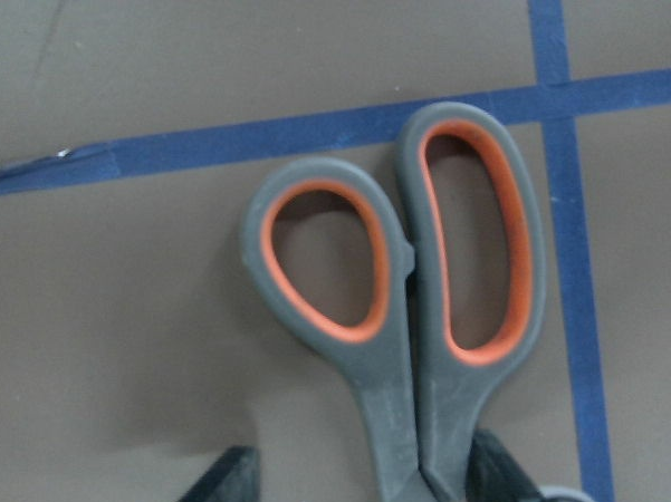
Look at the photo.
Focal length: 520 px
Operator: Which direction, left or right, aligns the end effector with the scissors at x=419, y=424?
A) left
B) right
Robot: B
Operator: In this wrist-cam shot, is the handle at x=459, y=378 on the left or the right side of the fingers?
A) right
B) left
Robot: A
